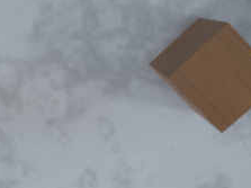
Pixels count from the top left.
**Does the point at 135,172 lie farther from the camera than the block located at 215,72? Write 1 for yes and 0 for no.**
1

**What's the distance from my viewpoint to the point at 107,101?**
8.9 inches.

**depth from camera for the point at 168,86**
9.1 inches.

